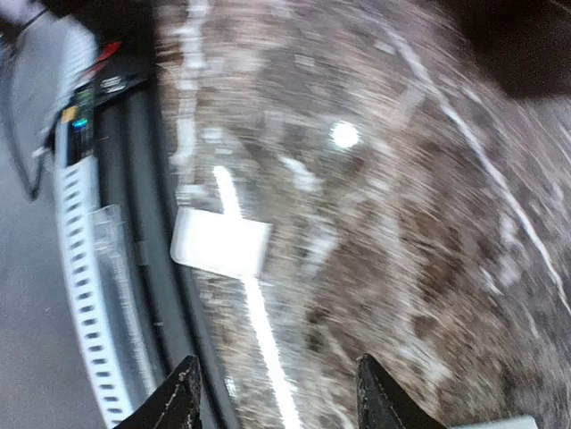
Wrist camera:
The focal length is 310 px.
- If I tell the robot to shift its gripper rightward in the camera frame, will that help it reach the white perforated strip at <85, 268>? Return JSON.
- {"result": "no"}
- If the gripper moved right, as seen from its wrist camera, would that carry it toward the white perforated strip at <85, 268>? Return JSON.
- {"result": "no"}
